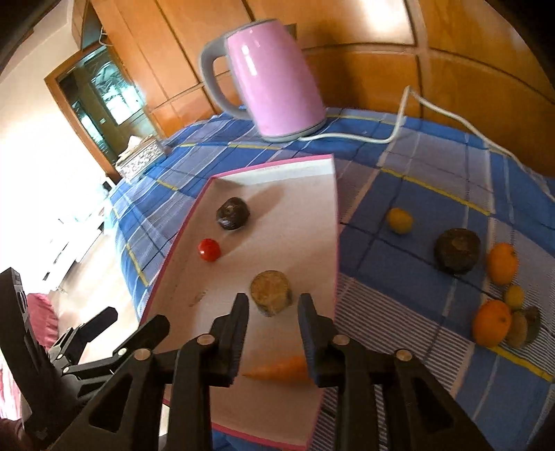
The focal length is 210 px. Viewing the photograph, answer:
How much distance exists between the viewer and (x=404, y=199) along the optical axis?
0.695 feet

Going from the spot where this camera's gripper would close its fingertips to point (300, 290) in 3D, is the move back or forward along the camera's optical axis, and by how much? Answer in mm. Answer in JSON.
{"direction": "forward", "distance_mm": 56}

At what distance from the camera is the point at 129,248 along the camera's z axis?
13.55 inches

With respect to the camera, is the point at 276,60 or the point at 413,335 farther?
the point at 276,60

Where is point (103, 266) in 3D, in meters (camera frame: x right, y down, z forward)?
(-1.581, 0.230, 1.521)

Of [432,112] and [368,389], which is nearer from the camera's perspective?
[368,389]

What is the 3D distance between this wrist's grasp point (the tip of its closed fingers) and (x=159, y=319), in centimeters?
8.6

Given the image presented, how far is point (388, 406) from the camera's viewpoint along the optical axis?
1.96 inches

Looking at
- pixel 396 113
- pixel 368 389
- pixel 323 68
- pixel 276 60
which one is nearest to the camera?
pixel 368 389

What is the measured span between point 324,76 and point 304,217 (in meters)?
0.401

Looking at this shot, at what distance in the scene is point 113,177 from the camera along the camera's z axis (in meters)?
1.959

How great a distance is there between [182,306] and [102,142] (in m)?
4.344

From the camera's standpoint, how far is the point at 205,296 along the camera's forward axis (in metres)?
0.215

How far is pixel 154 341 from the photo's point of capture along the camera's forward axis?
12.1cm

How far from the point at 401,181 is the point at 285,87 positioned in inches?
9.50

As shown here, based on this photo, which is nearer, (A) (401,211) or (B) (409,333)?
(B) (409,333)

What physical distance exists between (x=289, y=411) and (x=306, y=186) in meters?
0.247

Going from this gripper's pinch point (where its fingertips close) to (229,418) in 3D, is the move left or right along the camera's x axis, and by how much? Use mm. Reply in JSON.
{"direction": "left", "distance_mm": 37}

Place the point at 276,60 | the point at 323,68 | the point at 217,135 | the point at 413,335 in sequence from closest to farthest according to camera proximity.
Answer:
the point at 413,335
the point at 276,60
the point at 323,68
the point at 217,135

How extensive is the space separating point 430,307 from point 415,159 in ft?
0.715

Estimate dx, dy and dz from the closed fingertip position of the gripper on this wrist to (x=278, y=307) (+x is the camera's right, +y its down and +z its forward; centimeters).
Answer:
(0.4, 1.7, 4.1)

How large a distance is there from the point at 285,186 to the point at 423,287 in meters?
0.209

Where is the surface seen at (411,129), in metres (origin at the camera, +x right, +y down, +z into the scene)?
(0.249, -0.204, 0.286)

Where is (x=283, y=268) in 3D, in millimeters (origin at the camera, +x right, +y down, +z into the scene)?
(10, 25, 205)

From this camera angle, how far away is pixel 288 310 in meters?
0.177

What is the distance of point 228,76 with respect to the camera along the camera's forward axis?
550mm

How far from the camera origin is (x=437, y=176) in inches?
8.39
